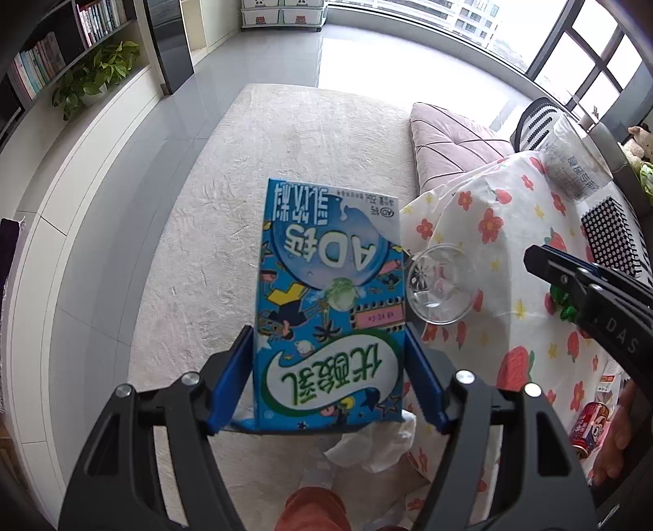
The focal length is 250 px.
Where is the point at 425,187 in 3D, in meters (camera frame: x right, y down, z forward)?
(0.299, -0.240, 0.705)

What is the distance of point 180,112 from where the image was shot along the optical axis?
866 mm

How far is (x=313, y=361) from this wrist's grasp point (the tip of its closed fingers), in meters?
0.04

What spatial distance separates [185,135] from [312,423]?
43.61 inches

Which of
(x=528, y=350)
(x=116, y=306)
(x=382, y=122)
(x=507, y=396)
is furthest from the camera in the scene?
(x=382, y=122)

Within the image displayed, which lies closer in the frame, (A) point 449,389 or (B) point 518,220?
(A) point 449,389

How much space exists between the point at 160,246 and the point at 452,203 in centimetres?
77.1

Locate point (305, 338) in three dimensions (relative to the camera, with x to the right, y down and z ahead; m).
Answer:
(-0.009, 0.028, 0.095)

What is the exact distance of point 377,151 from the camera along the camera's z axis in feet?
2.74

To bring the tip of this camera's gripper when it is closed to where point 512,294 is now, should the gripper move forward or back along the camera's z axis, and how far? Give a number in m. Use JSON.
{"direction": "forward", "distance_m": 0.127}

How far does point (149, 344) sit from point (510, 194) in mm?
889

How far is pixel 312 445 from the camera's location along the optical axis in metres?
0.51

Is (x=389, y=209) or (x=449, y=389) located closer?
(x=449, y=389)

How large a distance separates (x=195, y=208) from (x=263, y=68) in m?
0.99

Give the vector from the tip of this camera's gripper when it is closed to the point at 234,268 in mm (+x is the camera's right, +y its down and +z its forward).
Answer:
(-253, -26, 511)

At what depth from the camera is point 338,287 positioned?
101 millimetres

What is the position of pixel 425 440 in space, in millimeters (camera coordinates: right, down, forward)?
(180, 324, 356)

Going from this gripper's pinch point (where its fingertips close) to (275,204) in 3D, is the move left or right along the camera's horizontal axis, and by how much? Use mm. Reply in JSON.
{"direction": "left", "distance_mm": 21}

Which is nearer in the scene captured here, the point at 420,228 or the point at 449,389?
the point at 449,389

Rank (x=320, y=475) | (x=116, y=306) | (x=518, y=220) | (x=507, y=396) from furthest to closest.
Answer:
(x=116, y=306), (x=320, y=475), (x=518, y=220), (x=507, y=396)

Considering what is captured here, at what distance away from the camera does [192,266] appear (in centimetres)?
63.0

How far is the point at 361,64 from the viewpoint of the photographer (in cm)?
114.9

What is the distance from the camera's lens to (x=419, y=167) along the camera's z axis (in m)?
0.75

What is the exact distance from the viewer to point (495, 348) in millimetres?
260

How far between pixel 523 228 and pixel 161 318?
2.739ft

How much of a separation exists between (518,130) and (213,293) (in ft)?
4.63

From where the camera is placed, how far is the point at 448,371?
7.8 centimetres
